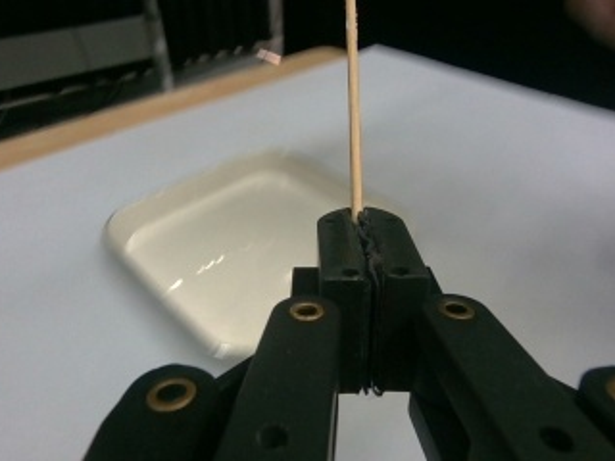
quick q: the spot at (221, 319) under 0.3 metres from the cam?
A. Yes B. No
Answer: A
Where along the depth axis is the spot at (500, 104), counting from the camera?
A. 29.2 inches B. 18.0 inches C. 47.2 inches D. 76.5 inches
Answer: B
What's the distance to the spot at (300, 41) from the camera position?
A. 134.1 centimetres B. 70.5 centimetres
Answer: A
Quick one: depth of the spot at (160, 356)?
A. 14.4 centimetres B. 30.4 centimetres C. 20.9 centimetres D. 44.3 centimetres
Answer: C
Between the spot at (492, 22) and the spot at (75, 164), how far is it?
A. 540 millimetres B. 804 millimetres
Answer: B
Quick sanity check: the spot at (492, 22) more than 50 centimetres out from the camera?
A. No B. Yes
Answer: B
